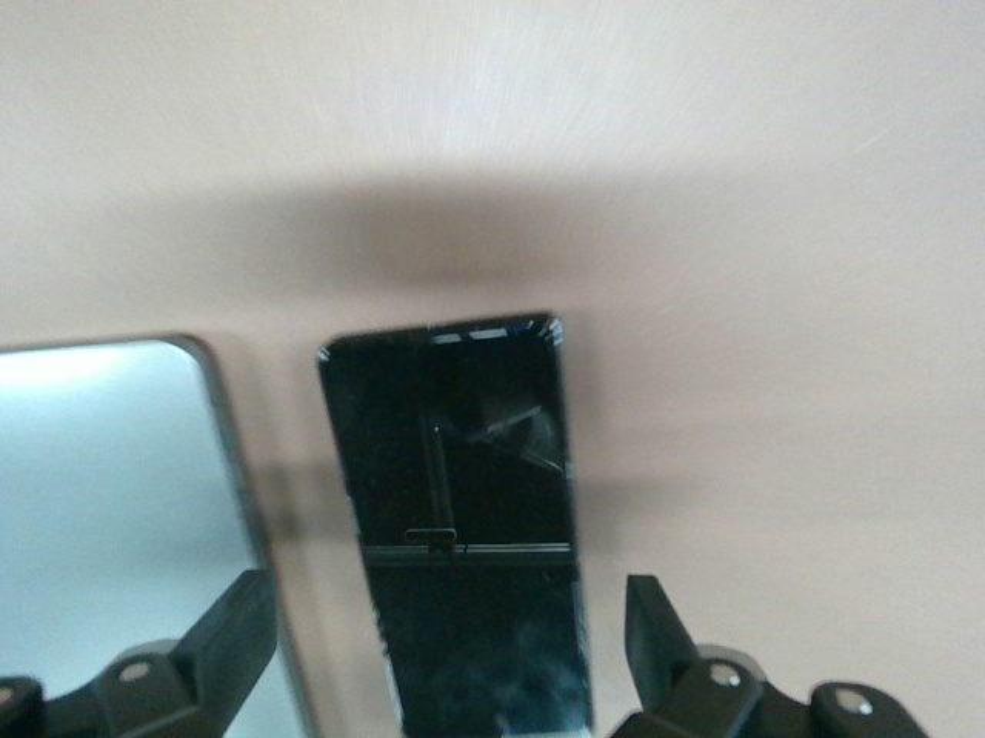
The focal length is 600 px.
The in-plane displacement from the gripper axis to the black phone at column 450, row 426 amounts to 0.2 cm to the left and 4.3 cm up.
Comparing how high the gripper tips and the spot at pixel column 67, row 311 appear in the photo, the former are lower.
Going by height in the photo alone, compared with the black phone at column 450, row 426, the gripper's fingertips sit lower.
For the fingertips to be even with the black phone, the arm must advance 1.0 cm.
